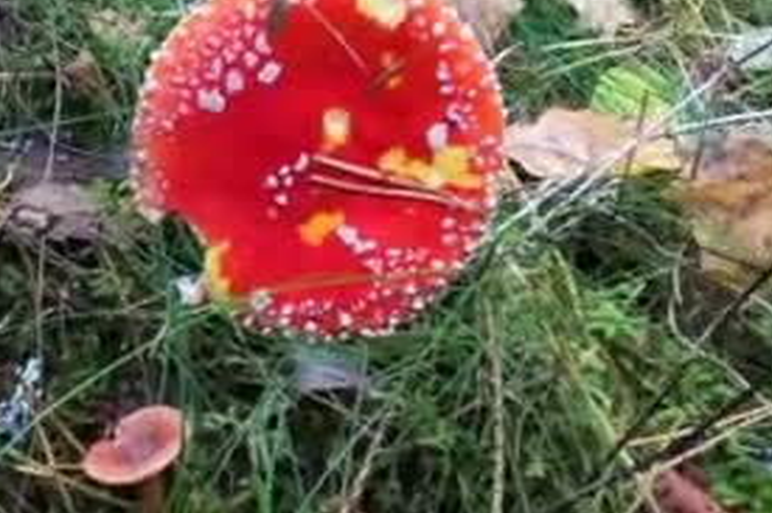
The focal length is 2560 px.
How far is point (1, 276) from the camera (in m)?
0.771
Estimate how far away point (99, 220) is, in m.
0.787
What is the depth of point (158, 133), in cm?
78.1
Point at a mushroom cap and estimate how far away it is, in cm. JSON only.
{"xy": [324, 144], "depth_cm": 78.1}
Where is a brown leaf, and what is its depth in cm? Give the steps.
Position in the image: (588, 147)
Edge pixels: (506, 141), (677, 152)
Span in pixels = sqrt((677 - 506)^2 + (152 - 141)^2) = 171 px
True span ≈ 5.6 cm
Distance = focal length * true span / span in pixels = 2560 * 5.6 / 171 = 83.8 cm
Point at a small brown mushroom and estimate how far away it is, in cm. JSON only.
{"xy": [138, 458], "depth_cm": 72.8}
